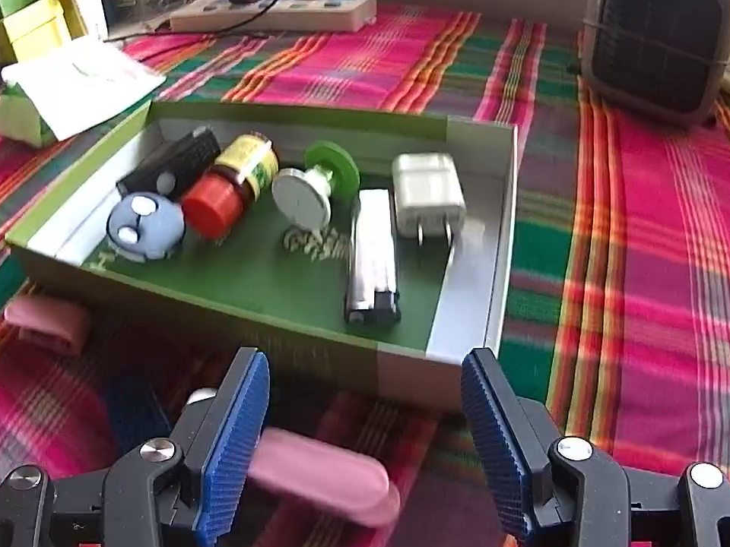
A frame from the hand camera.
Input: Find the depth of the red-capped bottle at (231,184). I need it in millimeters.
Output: about 226mm
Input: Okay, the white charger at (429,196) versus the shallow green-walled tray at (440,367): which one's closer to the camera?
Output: the shallow green-walled tray
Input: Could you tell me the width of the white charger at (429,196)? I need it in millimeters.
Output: about 33mm
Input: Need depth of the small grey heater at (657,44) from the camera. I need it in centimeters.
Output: about 27.1cm
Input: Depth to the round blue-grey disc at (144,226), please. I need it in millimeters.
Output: about 219mm
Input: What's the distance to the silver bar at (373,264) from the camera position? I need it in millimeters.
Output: about 202mm
